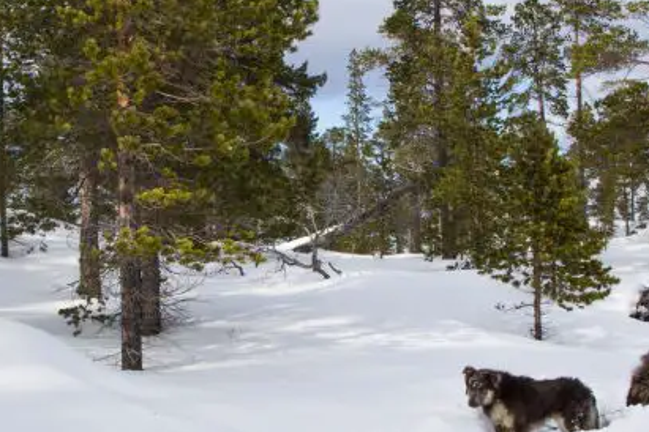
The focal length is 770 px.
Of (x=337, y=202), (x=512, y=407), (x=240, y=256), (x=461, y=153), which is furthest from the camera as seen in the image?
(x=337, y=202)

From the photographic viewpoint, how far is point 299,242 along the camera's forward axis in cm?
3212

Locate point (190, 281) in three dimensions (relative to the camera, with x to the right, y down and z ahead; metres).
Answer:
(-3.80, 1.86, 21.45)

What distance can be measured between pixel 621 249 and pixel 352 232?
1645 centimetres

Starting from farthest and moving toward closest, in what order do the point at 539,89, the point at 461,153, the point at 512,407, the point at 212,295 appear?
the point at 539,89 > the point at 461,153 > the point at 212,295 > the point at 512,407

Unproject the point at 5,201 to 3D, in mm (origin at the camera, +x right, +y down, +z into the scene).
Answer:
(-11835, -525, 28150)

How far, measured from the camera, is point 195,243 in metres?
12.0

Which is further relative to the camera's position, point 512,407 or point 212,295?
point 212,295

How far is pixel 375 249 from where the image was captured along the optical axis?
49688mm

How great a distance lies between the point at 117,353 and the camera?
13.3m

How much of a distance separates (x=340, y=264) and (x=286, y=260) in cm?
1449

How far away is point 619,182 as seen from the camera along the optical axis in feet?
86.1

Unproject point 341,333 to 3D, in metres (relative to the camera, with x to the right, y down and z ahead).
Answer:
(0.32, 2.37, 15.34)

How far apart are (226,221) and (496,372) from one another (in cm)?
710

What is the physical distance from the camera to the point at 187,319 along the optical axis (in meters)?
16.5

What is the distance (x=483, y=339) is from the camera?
14.8 metres

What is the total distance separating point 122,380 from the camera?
10.3 metres

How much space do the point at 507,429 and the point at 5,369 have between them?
638 centimetres

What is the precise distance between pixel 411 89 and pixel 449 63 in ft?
6.29

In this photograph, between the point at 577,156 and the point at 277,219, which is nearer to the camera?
the point at 277,219

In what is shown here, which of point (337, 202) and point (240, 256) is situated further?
point (337, 202)

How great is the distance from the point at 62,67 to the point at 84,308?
4.59m

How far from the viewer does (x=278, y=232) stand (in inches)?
641
